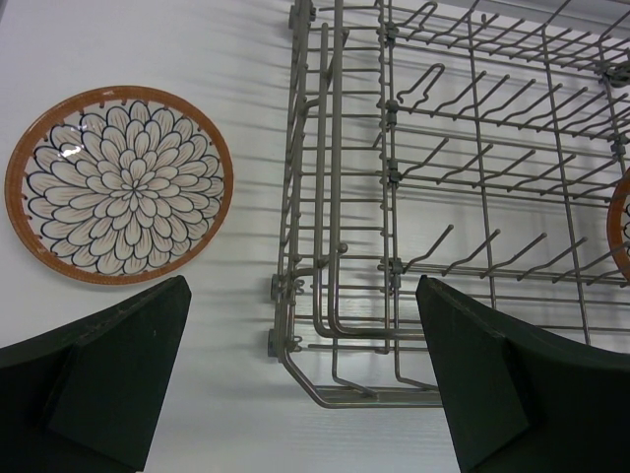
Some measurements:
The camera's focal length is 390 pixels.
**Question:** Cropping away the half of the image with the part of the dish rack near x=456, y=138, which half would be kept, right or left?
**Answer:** left

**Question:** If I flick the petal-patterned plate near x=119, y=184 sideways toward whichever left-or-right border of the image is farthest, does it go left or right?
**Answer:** right

